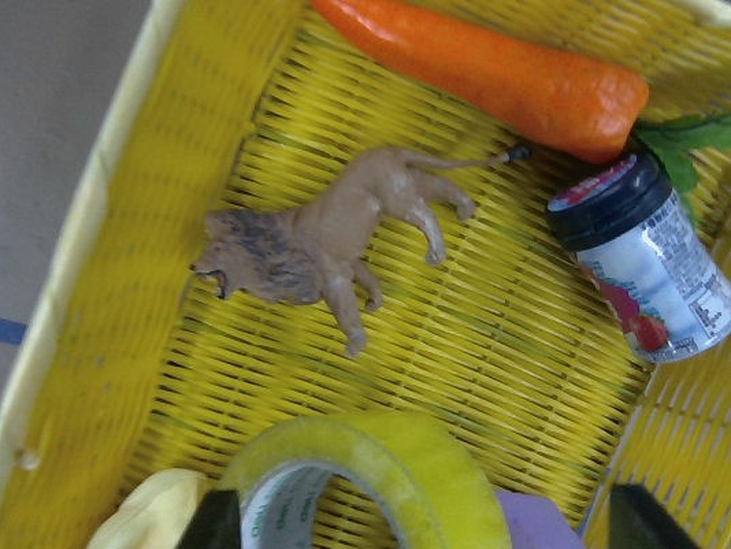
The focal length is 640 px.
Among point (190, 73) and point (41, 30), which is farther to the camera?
point (41, 30)

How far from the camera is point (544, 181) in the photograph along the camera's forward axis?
284 mm

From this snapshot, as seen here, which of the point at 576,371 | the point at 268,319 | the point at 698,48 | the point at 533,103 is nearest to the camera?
the point at 698,48

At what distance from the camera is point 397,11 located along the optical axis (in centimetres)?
24.7

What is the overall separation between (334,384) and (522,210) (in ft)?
0.377

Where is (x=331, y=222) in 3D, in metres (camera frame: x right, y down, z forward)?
(-0.013, -0.020, 0.246)

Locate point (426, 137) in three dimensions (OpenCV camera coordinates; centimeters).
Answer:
(2.6, -5.9, 27.5)

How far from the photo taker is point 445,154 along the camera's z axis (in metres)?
0.276

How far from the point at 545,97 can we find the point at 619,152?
4.0cm

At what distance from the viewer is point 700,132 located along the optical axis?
9.91 inches

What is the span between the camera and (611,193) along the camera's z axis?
243mm

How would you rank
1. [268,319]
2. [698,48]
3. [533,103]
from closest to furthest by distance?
[698,48] → [533,103] → [268,319]

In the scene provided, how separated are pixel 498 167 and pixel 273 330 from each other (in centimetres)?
12.2

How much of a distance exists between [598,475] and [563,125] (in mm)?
170

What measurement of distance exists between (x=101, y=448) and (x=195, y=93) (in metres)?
0.143

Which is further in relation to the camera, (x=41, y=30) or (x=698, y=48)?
(x=41, y=30)

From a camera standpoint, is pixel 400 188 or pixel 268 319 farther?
pixel 268 319

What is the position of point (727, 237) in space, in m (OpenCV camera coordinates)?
(0.168, -0.017, 0.292)

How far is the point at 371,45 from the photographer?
9.91 inches

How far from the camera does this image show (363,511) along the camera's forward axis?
0.296 m

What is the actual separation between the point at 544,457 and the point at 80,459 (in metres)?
0.203

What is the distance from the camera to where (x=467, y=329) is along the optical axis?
290mm

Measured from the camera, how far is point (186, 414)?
10.87 inches
